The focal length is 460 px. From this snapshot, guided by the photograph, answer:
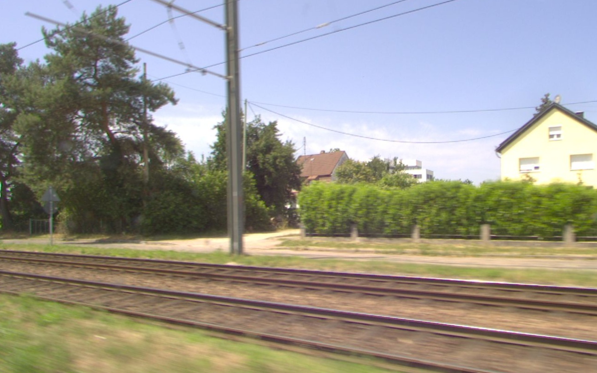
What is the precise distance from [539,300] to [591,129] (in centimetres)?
3960

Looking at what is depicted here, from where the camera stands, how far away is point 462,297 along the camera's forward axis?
7605 millimetres

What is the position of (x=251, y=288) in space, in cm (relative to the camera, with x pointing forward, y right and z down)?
(963, -97, 207)

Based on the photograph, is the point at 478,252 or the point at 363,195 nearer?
the point at 478,252

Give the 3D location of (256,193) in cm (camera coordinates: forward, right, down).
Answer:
(4068, -355, 64)

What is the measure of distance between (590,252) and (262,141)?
31142 millimetres

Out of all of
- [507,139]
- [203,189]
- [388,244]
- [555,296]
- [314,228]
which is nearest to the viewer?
[555,296]

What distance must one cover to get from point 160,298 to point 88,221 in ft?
99.5

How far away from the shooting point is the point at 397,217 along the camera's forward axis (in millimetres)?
20260

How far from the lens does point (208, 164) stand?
141ft

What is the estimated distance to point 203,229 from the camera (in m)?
34.5

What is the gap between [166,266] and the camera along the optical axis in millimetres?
14379

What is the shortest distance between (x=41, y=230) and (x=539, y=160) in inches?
1818

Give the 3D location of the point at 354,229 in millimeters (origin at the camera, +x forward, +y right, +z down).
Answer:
(21764, 2725, 2015)

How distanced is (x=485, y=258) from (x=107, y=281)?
39.6ft

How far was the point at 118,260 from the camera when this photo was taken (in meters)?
16.7

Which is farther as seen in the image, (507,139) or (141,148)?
(507,139)

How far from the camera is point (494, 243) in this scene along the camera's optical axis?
57.8 ft

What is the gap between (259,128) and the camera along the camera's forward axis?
43.2 meters

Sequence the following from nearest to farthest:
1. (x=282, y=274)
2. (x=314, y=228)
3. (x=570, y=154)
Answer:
(x=282, y=274) → (x=314, y=228) → (x=570, y=154)

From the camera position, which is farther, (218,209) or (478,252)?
(218,209)

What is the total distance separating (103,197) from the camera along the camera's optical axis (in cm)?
3569

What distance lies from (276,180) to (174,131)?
9.59 metres
